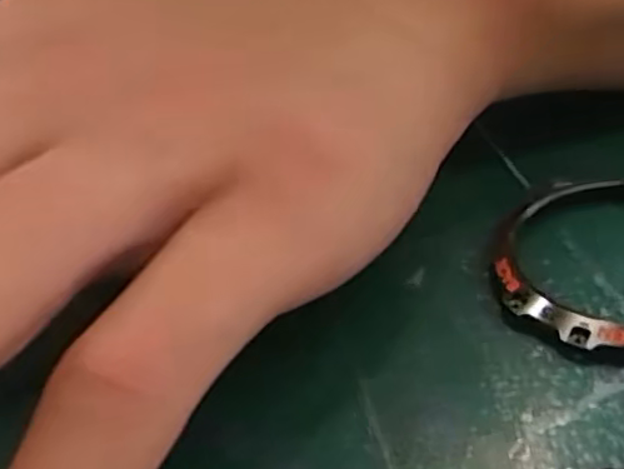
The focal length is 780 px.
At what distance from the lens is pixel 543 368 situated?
111mm

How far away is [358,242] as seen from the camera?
0.386 ft

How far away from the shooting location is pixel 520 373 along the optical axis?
0.11m

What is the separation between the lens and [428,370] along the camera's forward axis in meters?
0.12

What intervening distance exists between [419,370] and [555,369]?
0.80 inches

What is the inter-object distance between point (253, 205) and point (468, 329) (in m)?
0.04

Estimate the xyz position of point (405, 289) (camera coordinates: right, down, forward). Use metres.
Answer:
(0.016, 0.009, 0.132)

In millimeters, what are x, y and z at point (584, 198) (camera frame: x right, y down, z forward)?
(51, -7, 144)

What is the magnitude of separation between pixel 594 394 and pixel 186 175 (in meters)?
0.06

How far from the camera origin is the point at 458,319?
12.5 centimetres

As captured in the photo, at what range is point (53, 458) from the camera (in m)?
0.09

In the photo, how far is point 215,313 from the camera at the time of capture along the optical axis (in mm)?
98

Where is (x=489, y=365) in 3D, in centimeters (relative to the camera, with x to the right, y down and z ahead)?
(2.7, 2.0, 11.6)

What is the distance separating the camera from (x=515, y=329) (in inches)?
4.65

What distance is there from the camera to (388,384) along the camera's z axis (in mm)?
115
